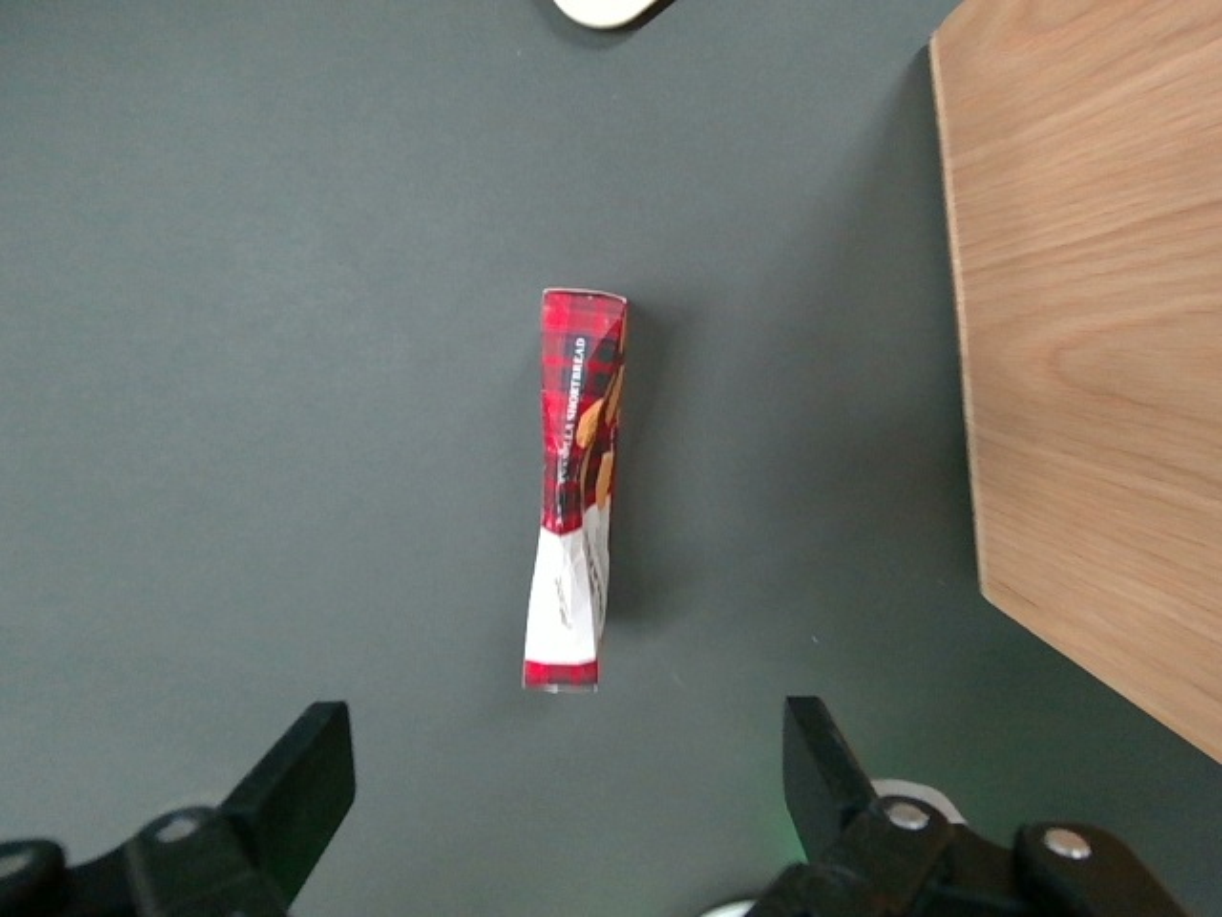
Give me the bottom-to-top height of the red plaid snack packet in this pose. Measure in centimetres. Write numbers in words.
Eleven centimetres

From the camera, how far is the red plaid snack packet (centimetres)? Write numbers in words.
Thirty-six centimetres

